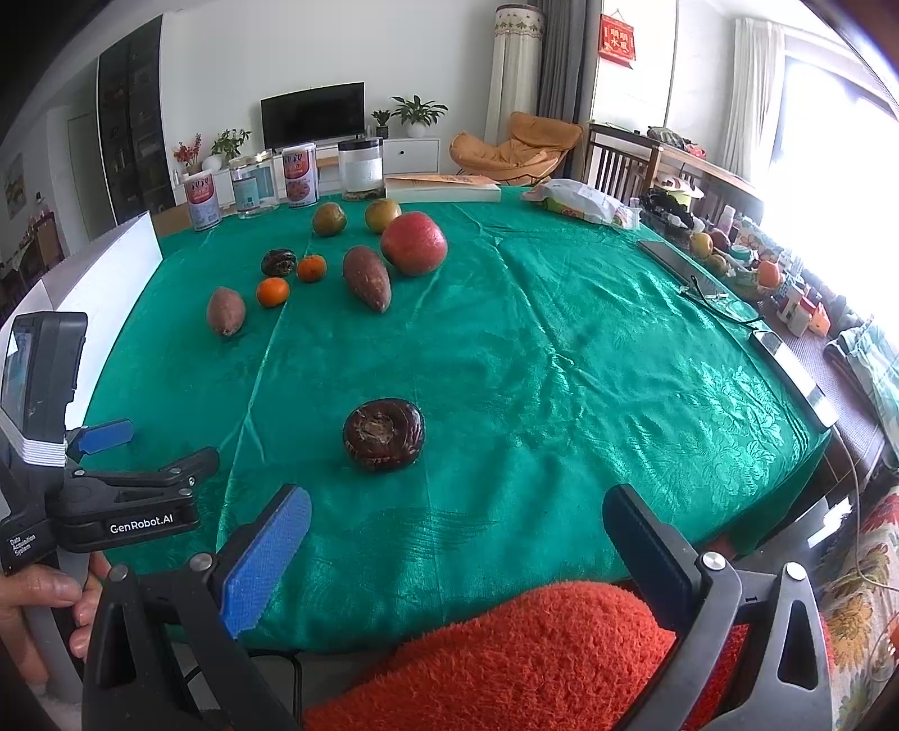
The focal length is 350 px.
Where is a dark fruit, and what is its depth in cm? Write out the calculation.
Location: (384, 434)
Edges: (343, 441), (424, 429)
Size in the image = sqrt((424 - 343)^2 + (441 - 429)^2) = 82 px
Actual size ≈ 4.5 cm
Depth = focal length * actual size / size in the image = 350 * 4.5 / 82 = 19.2 cm
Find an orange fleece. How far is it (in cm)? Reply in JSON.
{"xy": [523, 646], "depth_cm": 10.0}
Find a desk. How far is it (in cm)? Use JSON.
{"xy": [617, 359], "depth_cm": 26.9}
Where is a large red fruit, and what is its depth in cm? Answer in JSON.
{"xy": [414, 243], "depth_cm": 30.7}
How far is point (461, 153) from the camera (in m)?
1.749
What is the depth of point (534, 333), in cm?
28.6
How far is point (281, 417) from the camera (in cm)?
21.2
